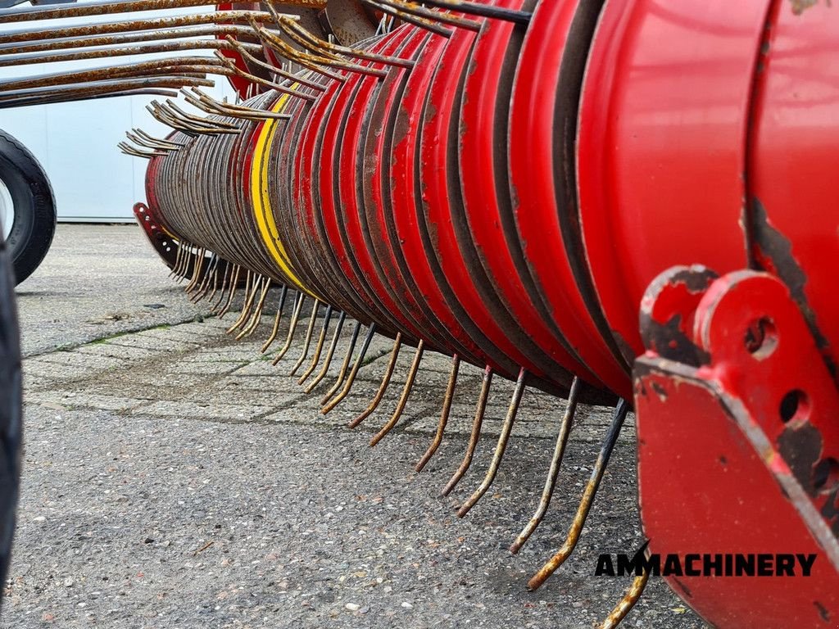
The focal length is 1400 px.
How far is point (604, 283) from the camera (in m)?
0.989
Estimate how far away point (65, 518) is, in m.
1.384
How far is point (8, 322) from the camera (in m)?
0.842
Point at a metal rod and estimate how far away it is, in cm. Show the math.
Pixel: (584, 500)
Edges: (535, 589), (628, 405)
Size in pixels = sqrt((628 - 535)^2 + (589 - 405)^2) = 206 px
Actual size: about 17.0 cm
Depth = focal length * actual size / size in pixels = 1400 * 17.0 / 206 = 115.5 cm
